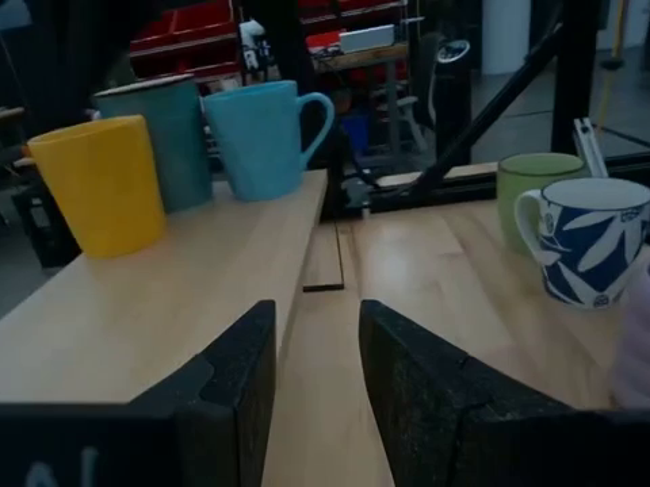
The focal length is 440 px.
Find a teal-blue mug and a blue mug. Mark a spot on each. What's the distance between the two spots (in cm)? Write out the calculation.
Teal-blue mug: at (163, 99), depth ≈ 37.5 cm
Blue mug: at (596, 210), depth ≈ 36.5 cm
Difference across the image ≈ 37.8 cm
Depth difference = 37.5 - 36.5 = 1.0 cm
Total distance = √(difference across the image² + depth difference²) = √(37.8² + 1.0²) = 37.8 cm
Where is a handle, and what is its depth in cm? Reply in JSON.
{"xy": [532, 195], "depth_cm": 43.8}
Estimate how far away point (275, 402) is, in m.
0.371
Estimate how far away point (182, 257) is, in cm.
31.1
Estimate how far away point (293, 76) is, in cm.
57.0
